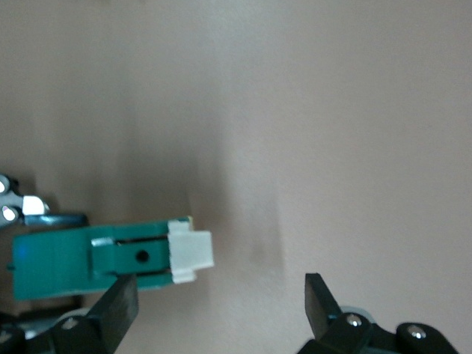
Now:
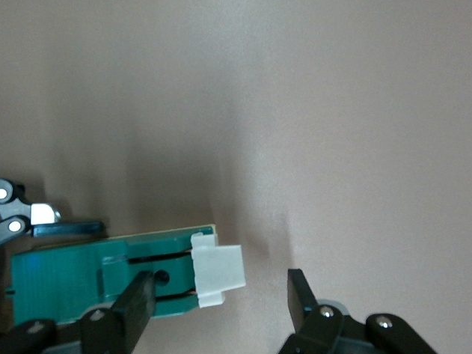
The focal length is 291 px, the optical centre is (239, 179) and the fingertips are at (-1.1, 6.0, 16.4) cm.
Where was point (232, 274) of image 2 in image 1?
[202, 255]
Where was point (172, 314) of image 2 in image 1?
[150, 288]
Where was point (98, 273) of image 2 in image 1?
[88, 253]
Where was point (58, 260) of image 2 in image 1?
[52, 243]
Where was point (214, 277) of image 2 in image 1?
[187, 257]
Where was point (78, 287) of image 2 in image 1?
[70, 265]
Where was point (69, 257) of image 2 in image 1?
[62, 240]
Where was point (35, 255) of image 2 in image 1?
[33, 237]
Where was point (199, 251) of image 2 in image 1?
[174, 235]
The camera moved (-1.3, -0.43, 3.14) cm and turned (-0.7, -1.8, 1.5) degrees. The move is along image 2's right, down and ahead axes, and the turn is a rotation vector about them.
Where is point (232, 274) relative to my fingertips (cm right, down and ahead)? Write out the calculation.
Same point in image 1: (202, 255)
Lens distortion: small
Without the rotation = (202, 255) rotated by (0.7, 1.8, -1.5) degrees = (213, 252)
Disparity in y = 252 − 274 = -22 px
Pixels from centre = 252 − 179 = 73 px
Depth = (focal length × move down − pixels from centre × move ahead) ÷ disparity = (291 × (-0.43) − 73 × 3.14) ÷ (-22) = (-125.13 − 229.22) ÷ (-22) = -354.35 ÷ (-22) = 16.1 cm
Right of the camera = (x − centre x) × depth ÷ focal length = (232 − 239) × 16.1 ÷ 291 = -0.4 cm
Down from the camera = (y − centre y) × depth ÷ focal length = (274 − 179) × 16.1 ÷ 291 = 5.3 cm
From the fingertips = (right, down, depth) − fingertips = (-0.4, 5.3, 16.1) − (-1.1, 6.0, 16.4) = (0.7, -0.7, -0.3) cm
Between the fingers? yes
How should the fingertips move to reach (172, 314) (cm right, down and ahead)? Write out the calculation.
Same point in image 1: (150, 288)
Lens distortion: small
Without the rotation = (150, 288) rotated by (0.7, 1.8, -1.5) degrees = (163, 285)
Disparity in y = 285 − 314 = -29 px
Pixels from centre = 285 − 179 = 106 px
Depth = (focal length × move down − pixels from centre × move ahead) ÷ disparity = (291 × (-0.43) − 106 × 3.14) ÷ (-29) = (-125.13 − 332.84) ÷ (-29) = -457.97 ÷ (-29) = 15.8 cm
Right of the camera = (x − centre x) × depth ÷ focal length = (172 − 239) × 15.8 ÷ 291 = -3.6 cm
Down from the camera = (y − centre y) × depth ÷ focal length = (314 − 179) × 15.8 ÷ 291 = 7.3 cm
From the fingertips = (right, down, depth) − fingertips = (-3.6, 7.3, 15.8) − (-1.1, 6.0, 16.4) = (-2.5, 1.3, -0.6) cm
Between the fingers? maybe
